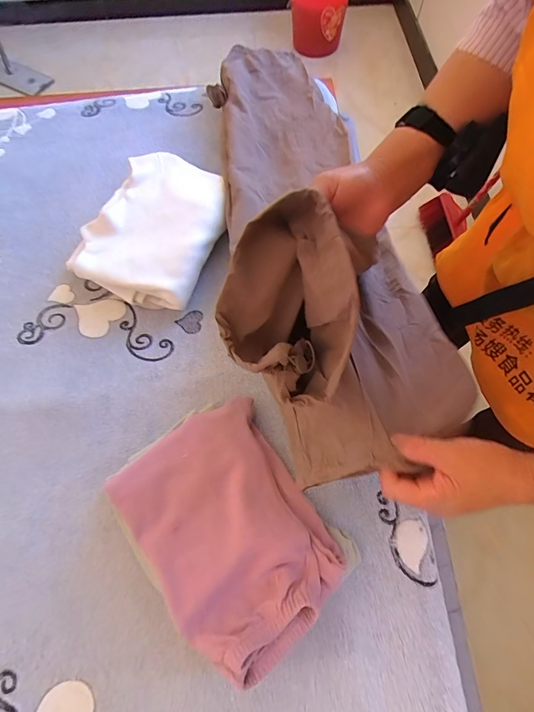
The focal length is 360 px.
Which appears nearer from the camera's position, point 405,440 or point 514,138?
point 514,138

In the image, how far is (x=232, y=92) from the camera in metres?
0.745

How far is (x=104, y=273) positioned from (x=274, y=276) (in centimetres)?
37.8

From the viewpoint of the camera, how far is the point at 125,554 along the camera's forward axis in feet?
1.595

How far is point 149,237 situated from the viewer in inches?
24.03

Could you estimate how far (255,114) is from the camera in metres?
0.732

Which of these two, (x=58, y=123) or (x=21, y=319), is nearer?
(x=21, y=319)

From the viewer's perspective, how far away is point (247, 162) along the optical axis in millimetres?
658

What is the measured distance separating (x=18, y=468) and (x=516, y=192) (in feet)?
2.196

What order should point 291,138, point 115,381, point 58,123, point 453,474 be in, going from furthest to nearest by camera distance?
1. point 58,123
2. point 291,138
3. point 115,381
4. point 453,474

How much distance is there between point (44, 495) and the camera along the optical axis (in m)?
0.514

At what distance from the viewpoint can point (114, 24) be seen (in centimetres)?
204.7

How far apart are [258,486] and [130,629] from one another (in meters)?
0.237

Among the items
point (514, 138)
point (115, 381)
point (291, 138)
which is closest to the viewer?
point (514, 138)

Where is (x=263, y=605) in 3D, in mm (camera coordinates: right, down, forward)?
(-3, 275, 401)

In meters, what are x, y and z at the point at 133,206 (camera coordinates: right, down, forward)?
(-0.232, -0.259, 0.632)

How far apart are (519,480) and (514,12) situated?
38.4 cm

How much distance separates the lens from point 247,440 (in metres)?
0.484

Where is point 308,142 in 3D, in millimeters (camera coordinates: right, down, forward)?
(80, -410, 699)

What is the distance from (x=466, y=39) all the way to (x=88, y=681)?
791mm

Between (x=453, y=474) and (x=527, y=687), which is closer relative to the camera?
(x=453, y=474)

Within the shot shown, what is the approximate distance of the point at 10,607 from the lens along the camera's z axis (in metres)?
0.460

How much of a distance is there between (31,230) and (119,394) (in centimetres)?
40.2
